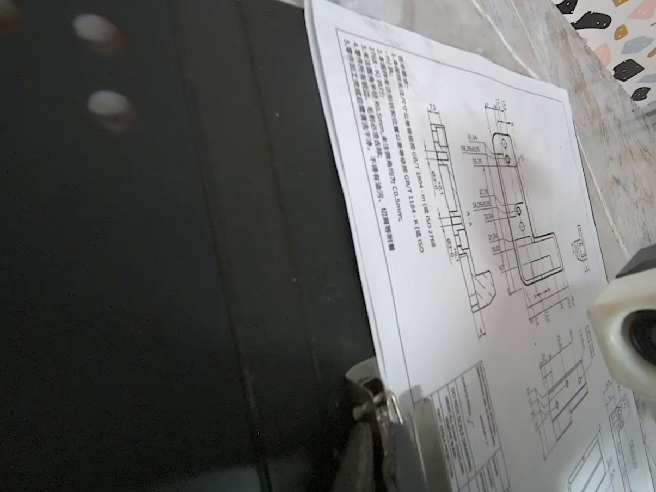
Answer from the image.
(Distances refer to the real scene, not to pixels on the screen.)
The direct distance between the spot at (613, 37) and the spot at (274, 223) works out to 50.8 cm.
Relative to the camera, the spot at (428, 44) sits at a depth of 15.6 cm.
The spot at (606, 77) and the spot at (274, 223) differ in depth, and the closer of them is the spot at (274, 223).
